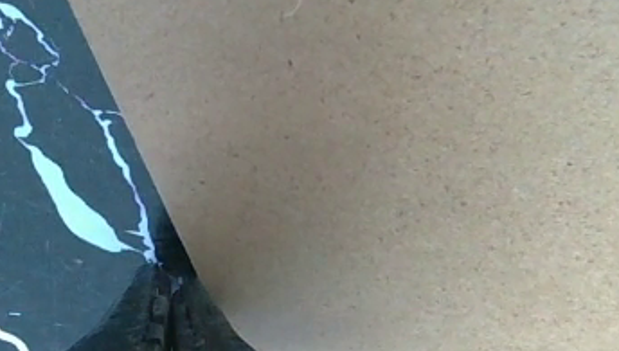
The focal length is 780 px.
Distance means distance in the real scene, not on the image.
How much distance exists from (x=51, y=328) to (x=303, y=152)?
0.079 m

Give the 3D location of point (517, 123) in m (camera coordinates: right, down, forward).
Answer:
(0.027, -0.007, 0.111)

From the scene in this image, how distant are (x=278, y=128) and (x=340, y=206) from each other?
17 mm

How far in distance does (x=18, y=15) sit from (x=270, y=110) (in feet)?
0.136

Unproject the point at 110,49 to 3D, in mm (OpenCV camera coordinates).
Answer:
(-30, -19, 115)

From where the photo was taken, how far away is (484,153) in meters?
0.115

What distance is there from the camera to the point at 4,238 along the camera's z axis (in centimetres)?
14.7

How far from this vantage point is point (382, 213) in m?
0.125

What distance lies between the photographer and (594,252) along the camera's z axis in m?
0.122

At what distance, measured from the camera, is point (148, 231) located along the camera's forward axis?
139 millimetres

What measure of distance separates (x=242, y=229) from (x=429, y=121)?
0.124 ft

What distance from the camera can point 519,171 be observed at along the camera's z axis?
11.6cm

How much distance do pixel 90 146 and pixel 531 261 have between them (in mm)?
73

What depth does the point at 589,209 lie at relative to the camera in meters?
0.118

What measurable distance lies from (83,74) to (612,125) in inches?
2.99

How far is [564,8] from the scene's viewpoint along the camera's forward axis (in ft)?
0.329

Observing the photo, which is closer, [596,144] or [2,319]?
[596,144]

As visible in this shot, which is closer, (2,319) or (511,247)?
(511,247)

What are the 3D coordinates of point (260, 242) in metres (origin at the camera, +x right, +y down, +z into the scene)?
(-0.009, 0.011, 0.133)

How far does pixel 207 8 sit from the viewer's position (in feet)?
0.353
